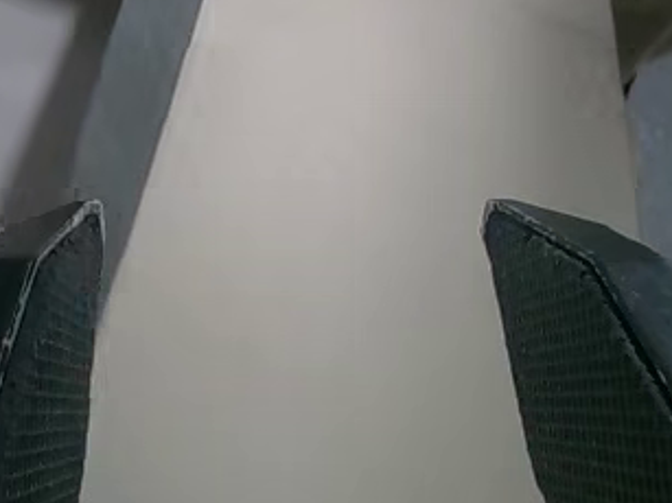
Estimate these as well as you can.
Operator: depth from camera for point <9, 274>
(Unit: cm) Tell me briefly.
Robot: The camera sees point <9, 274> at a depth of 7.3 cm.
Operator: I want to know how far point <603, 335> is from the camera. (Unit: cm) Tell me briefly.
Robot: Point <603, 335> has a depth from the camera of 7.7 cm.
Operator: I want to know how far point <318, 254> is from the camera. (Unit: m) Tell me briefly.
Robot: The distance between the lens and point <318, 254> is 0.200 m.
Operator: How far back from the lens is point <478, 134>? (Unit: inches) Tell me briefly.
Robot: The range from the camera to point <478, 134> is 9.2 in.
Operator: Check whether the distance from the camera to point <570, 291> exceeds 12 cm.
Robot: nope
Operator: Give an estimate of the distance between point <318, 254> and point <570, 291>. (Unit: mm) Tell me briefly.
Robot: The 3D distance between point <318, 254> and point <570, 291> comes to 119 mm.
